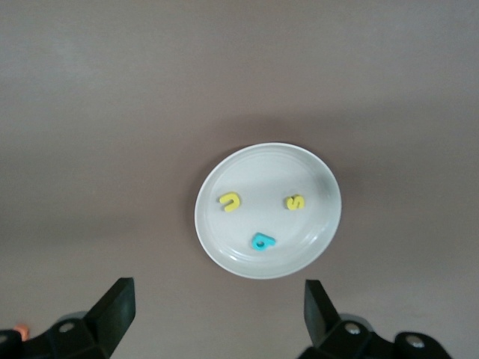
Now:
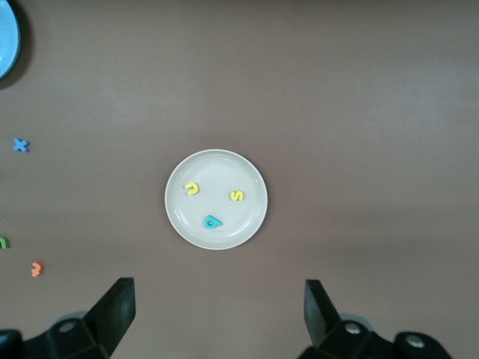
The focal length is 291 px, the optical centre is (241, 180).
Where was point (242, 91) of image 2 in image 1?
[298, 44]
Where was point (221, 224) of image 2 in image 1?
[274, 242]
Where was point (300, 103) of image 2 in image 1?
[385, 56]
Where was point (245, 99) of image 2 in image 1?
[303, 57]
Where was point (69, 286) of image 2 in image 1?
hidden
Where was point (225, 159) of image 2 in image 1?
[277, 154]
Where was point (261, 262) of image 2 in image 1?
[327, 279]
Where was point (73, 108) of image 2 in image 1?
[15, 96]
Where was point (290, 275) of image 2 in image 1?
[362, 288]
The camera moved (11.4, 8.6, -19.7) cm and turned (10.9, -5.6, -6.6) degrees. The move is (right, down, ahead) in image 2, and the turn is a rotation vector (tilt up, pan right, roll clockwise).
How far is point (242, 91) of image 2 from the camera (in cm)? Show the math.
Same point in image 1: (298, 44)
Lens distortion: small
Corrected for the turn = (298, 44) rotated by (-10.9, 5.6, 6.6) degrees = (335, 113)
Parallax in x = 335 − 242 = 93 px
Pixels from centre = 335 − 241 = 94 px
Depth = (focal length × move right − pixels from centre × move ahead) ÷ parallax = (291 × 11.4 − 94 × (-19.7)) ÷ 93 = (3317.4 − (-1851.8)) ÷ 93 = 5169.2 ÷ 93 = 55.6 cm
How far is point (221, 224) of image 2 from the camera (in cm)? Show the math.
Same point in image 1: (274, 242)
Lens distortion: small
Corrected for the turn = (274, 242) rotated by (-10.9, 5.6, 6.6) degrees = (295, 310)
Parallax in y = 310 − 224 = 86 px
Pixels from centre = 310 − 180 = 130 px
Depth = (focal length × move down − pixels from centre × move ahead) ÷ parallax = (291 × 8.6 − 130 × (-19.7)) ÷ 86 = (2502.6 − (-2561)) ÷ 86 = 5063.6 ÷ 86 = 58.9 cm
